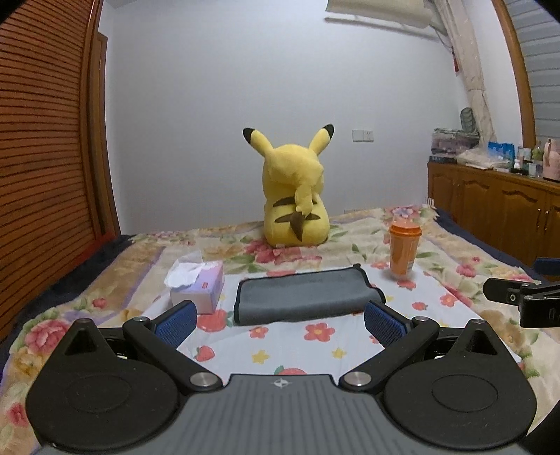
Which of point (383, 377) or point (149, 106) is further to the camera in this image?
point (149, 106)

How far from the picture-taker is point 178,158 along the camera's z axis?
1717 mm

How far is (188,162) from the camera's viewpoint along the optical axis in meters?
1.74

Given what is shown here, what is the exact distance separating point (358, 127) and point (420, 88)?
2.307ft

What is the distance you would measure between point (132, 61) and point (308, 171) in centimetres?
181.7

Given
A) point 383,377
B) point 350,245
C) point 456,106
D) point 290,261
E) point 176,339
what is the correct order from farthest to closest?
1. point 456,106
2. point 350,245
3. point 290,261
4. point 176,339
5. point 383,377

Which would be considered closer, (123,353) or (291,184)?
(123,353)

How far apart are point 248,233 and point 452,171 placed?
1.52 meters

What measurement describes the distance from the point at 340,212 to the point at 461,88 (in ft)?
5.24

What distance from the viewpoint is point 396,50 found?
1.53 m

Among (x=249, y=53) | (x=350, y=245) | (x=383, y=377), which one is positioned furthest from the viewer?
(x=249, y=53)

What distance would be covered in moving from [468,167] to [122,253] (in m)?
1.97

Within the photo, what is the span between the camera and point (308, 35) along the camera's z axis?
1.48 meters

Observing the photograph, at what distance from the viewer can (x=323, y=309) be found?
0.48m

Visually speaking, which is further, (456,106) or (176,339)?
(456,106)

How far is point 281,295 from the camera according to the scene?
548mm

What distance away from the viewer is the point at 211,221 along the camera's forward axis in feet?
6.21

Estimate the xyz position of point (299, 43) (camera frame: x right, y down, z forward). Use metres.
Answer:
(0.124, -1.460, 1.504)

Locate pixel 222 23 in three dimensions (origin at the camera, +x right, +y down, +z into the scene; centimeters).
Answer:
(-45.5, -163.7, 139.2)

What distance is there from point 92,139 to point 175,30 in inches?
53.80

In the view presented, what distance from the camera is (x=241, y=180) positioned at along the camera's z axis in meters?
1.81

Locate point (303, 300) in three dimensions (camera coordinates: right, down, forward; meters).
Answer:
(0.041, 0.116, 0.515)

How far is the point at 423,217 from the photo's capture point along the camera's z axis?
1.08 metres
